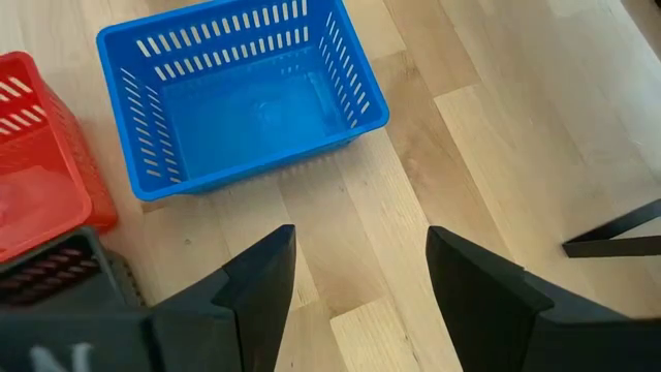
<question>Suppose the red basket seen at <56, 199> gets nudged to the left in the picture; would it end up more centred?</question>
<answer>No.</answer>
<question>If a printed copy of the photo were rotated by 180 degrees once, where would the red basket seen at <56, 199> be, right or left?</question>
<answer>Right.</answer>
